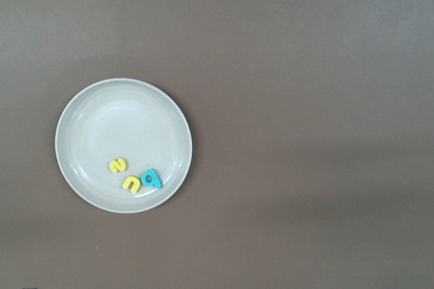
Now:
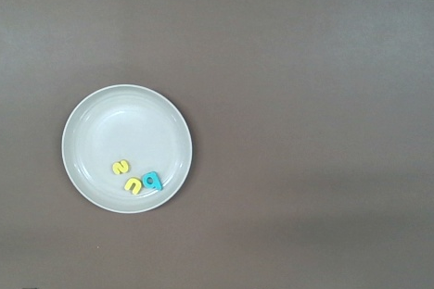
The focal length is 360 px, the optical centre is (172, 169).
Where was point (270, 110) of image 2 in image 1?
[274, 102]
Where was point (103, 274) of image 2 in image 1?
[104, 274]
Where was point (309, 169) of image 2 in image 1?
[316, 164]
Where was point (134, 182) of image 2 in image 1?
[132, 180]
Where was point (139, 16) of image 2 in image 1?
[132, 3]
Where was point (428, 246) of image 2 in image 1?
out of view
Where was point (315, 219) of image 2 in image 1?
[323, 216]
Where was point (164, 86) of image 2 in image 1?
[161, 79]
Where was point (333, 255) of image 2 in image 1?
[342, 251]
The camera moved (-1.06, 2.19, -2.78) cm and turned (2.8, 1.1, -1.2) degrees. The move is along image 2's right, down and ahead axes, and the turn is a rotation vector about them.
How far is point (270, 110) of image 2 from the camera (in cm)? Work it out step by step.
In image 1: (274, 102)
Lens distortion: small
With the camera's turn undone = (274, 102) rotated by (-2.8, -1.1, 1.2) degrees = (267, 122)
Disparity in y = 122 - 110 = 12 px
Pixels from centre = 122 - 169 = -47 px
Depth = (focal length × move down - pixels from centre × move ahead) / disparity = (360 × 2.19 - (-47) × (-2.78)) / 12 = (788.4 - 130.66) / 12 = 657.74 / 12 = 54.8 cm
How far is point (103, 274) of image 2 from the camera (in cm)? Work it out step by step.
In image 1: (104, 274)
Lens distortion: small
With the camera's turn undone = (104, 274) rotated by (-2.8, -1.1, 1.2) degrees = (93, 292)
Disparity in y = 292 - 274 = 18 px
Pixels from centre = 292 - 169 = 123 px
Depth = (focal length × move down - pixels from centre × move ahead) / disparity = (360 × 2.19 - 123 × (-2.78)) / 18 = (788.4 - (-341.94)) / 18 = 1130.34 / 18 = 62.8 cm
